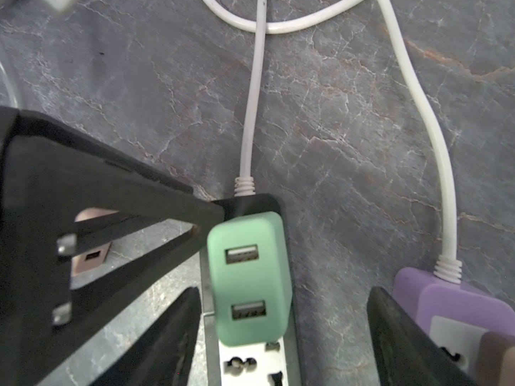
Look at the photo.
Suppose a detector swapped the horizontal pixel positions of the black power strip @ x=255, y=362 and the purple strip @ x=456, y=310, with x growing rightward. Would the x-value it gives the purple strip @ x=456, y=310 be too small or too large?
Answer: Too small.
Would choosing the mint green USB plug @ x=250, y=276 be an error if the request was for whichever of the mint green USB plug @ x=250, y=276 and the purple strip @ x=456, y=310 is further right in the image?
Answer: Yes.
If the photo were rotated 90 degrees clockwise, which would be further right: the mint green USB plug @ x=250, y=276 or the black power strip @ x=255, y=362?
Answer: The mint green USB plug.
